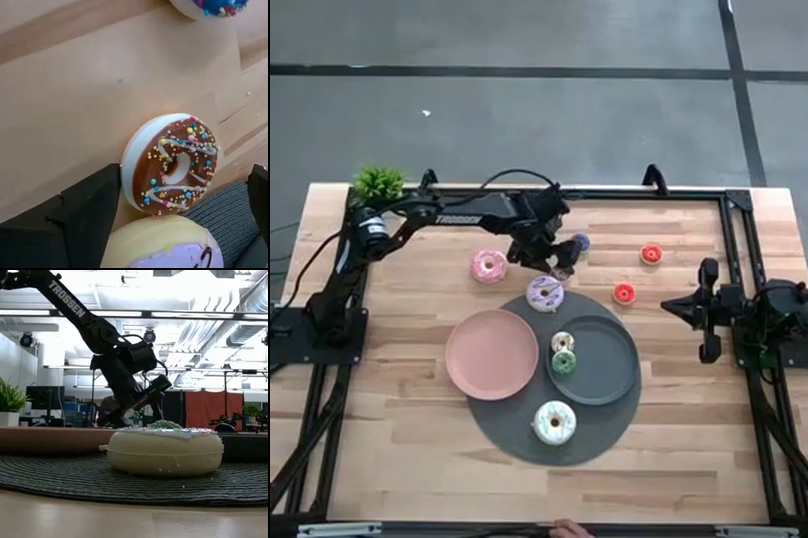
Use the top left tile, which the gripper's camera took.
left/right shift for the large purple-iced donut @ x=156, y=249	Left by 1.4 cm.
